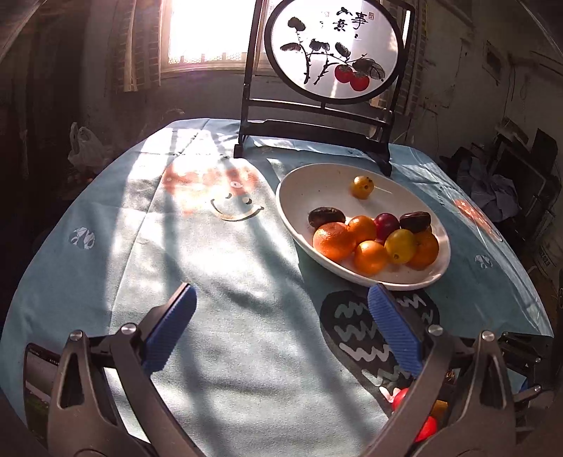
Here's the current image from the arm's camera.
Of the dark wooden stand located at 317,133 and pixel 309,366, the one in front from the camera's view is pixel 309,366.
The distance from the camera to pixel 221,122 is 58.3 centimeters.
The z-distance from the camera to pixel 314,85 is 40.3 centimeters.
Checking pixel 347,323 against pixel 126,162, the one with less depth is pixel 347,323.
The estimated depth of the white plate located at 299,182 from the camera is 32.0 centimeters.
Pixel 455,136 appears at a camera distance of 101.2 centimeters.
